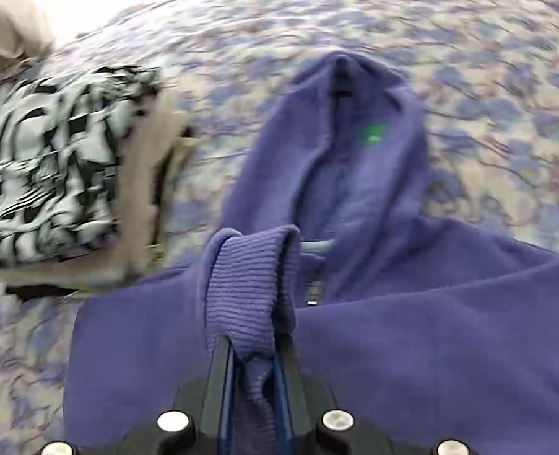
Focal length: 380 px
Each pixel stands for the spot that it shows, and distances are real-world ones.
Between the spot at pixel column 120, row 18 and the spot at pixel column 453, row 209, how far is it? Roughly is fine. approximately 119 cm
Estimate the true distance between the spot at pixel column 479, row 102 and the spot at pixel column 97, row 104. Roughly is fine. approximately 46 cm
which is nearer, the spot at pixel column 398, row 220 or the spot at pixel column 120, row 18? the spot at pixel column 398, row 220
